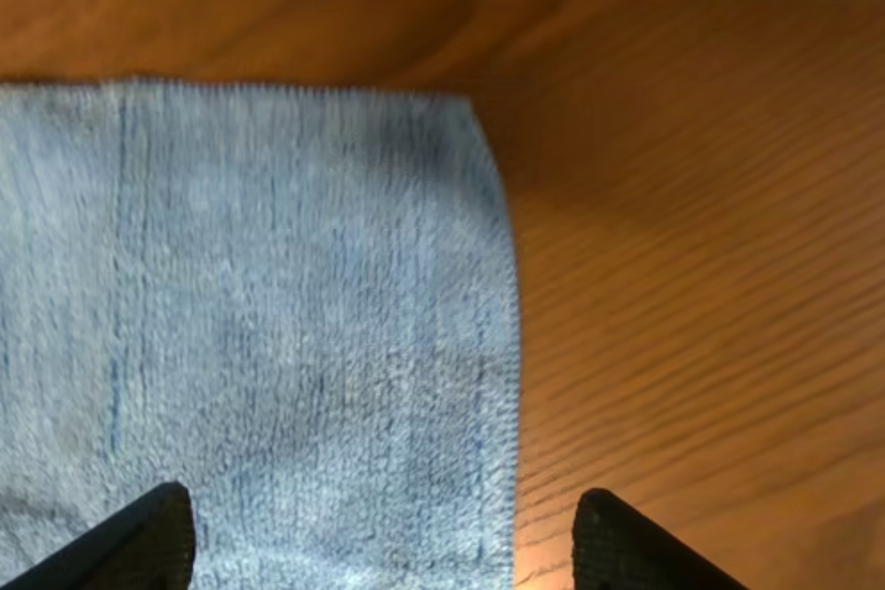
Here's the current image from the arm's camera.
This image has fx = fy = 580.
sideways move needed to align with the blue cloth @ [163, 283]?
Answer:
left by 7.3 centimetres
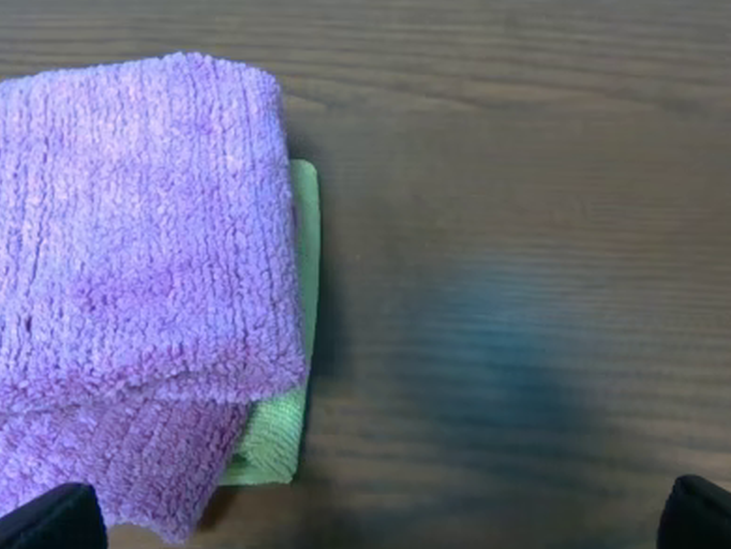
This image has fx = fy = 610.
sideways move needed to align with the green cloth @ [263, 463]?
Answer:
left by 3.2 centimetres
